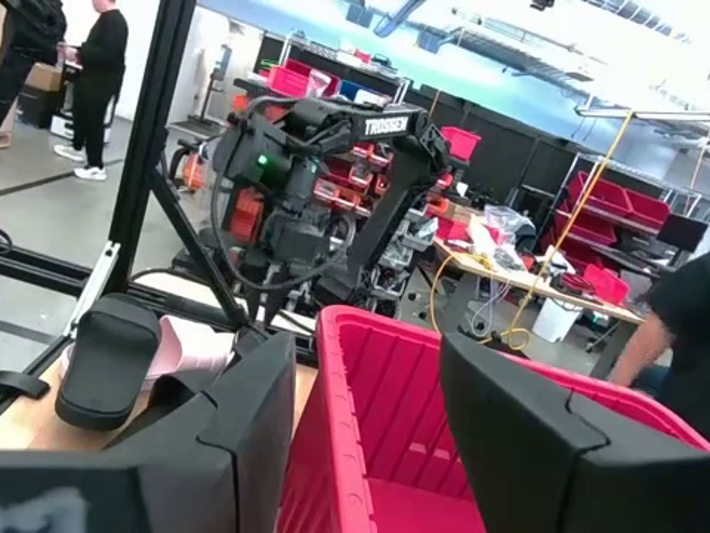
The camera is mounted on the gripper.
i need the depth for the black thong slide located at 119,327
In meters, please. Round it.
0.58 m
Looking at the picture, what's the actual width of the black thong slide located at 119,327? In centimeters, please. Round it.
8 cm
